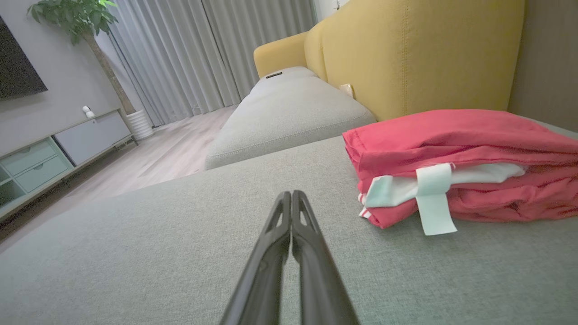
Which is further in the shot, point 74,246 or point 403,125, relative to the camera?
point 74,246

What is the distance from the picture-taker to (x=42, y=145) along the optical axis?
1.735 metres

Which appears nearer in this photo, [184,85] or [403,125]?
[403,125]

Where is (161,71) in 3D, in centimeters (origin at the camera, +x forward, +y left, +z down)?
(342.7, 199.3, -170.8)

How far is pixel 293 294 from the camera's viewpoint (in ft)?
0.587

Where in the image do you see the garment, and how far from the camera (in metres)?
[456,158], 0.181 metres

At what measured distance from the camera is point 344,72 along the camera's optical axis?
39.52 inches

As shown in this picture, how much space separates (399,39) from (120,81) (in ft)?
13.191

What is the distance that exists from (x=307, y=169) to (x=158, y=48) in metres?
4.056

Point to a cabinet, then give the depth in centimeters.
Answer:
(54,149), 182.4 centimeters

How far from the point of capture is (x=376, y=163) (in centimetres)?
19.5

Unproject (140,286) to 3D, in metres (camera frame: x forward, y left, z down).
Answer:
(0.223, 0.152, 0.109)

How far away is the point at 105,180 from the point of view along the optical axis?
1907 mm

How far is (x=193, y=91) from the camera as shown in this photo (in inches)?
141.53

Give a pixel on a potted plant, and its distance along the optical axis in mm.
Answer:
(77, 18), 2363 mm

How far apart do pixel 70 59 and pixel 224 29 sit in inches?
76.07

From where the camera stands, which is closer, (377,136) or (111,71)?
(377,136)

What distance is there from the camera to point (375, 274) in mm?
177

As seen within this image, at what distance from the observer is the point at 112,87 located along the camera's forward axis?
2.970 meters

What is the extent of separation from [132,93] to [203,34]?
57.09 inches
